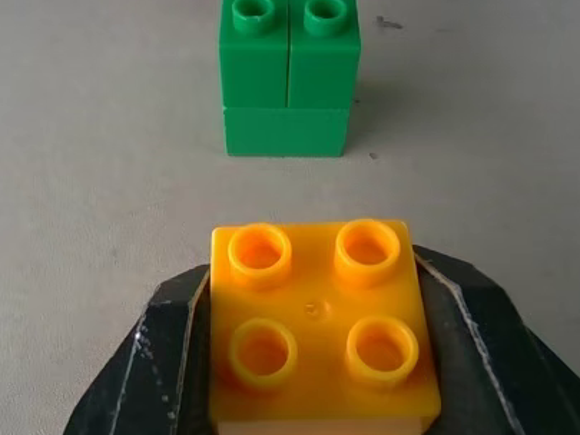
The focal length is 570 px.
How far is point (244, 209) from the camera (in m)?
0.138
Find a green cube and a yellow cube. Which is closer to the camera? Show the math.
Green cube: pixel (279, 52), depth ≈ 12.4 cm
Yellow cube: pixel (322, 344), depth ≈ 8.2 cm
Comparison: 8.2 < 12.4
Closer to the camera: yellow cube
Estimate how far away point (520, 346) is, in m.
0.066
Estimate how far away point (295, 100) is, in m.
0.135
